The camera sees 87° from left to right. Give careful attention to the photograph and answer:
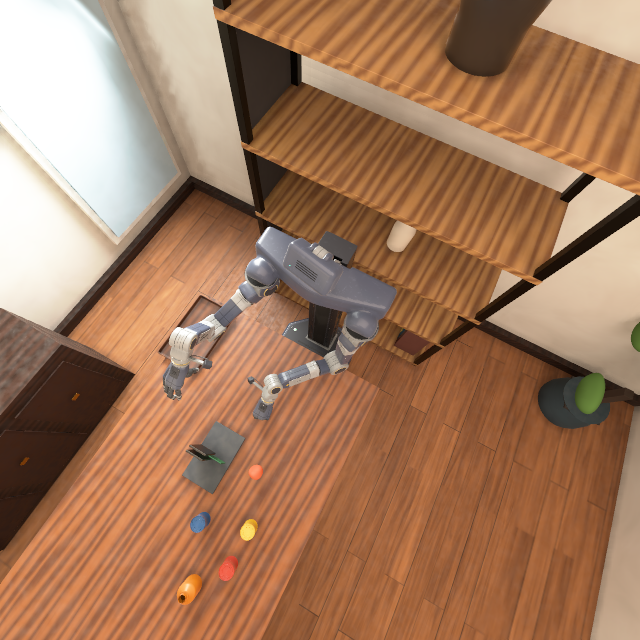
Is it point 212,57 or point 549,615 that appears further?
point 549,615

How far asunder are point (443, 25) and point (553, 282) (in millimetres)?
1520

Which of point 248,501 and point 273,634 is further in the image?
point 273,634

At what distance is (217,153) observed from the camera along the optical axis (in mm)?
2444

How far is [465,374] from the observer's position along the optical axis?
8.189 ft

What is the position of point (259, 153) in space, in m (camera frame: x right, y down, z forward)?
(-0.241, -0.664, 1.334)

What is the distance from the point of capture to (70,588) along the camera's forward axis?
1321mm

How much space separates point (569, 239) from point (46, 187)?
9.129ft

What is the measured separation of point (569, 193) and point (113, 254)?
2.814 metres

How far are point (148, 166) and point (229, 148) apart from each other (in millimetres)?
577

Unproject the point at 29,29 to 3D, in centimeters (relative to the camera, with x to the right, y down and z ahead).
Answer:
(-123.4, -123.4, 142.1)

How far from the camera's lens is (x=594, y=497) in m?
2.247

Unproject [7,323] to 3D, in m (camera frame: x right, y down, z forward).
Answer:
(-1.562, 0.017, 1.672)

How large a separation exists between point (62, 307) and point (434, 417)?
273.5 cm

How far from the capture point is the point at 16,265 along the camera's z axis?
6.323 ft

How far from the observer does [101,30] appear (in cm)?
166.8

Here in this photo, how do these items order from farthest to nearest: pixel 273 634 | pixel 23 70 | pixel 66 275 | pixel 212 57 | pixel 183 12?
pixel 66 275 → pixel 273 634 → pixel 212 57 → pixel 183 12 → pixel 23 70

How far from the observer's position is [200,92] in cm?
201.4

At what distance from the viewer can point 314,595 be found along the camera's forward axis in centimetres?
198.9

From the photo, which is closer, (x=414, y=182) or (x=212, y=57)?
(x=414, y=182)

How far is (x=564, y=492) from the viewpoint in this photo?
2249mm

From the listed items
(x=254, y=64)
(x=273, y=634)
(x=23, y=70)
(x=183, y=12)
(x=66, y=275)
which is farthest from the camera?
(x=66, y=275)

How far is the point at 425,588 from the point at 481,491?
68.2 cm
